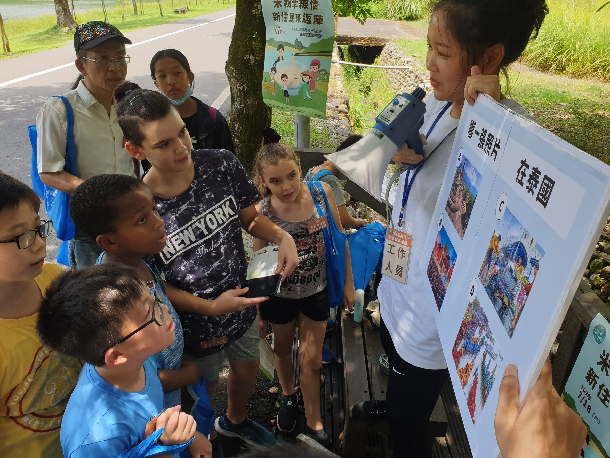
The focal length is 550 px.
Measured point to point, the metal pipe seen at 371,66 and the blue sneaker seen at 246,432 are 3.0 metres apart.
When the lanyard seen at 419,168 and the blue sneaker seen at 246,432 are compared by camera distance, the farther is the blue sneaker.
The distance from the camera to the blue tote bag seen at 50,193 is 2.1 metres.
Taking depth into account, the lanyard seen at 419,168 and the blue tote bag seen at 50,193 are 1.4 metres apart.
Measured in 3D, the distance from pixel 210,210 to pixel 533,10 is 1.0 metres.
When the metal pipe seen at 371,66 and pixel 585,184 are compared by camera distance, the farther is the metal pipe seen at 371,66.
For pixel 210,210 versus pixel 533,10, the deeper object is pixel 210,210.
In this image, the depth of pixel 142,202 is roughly 1.5 metres.
